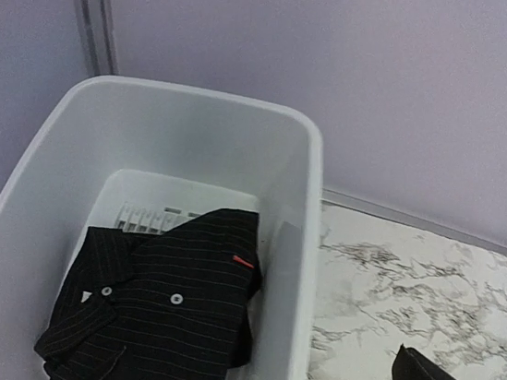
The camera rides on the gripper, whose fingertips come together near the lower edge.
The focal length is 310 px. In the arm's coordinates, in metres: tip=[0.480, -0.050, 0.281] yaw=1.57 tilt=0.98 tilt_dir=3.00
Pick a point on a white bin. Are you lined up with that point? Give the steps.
White bin: pixel (152, 147)
Where the gripper would land if lowered vertically: (224, 375)
Gap right in the picture ~ -0.107 m
Gap up in the picture ~ 0.267 m
Picture right, in the arm's axes = (cos(yaw), sin(yaw)) = (cos(1.57), sin(1.57)) = (0.001, 1.000)
Picture up, in the arm's axes = (-sin(yaw), cos(yaw)) = (-1.000, 0.001)
Move = gap right * picture right + gap up * picture up = -0.107 * (0.001, 1.000) + 0.267 * (-1.000, 0.001) = (-0.267, -0.107) m
Goal = tip + move = (0.480, -0.050) + (-0.267, -0.107) = (0.213, -0.157) m
Distance to move = sqrt((-0.267)**2 + (-0.107)**2) = 0.288 m
Lined up (within 0.02 m)? 0.288 >= 0.02, so no
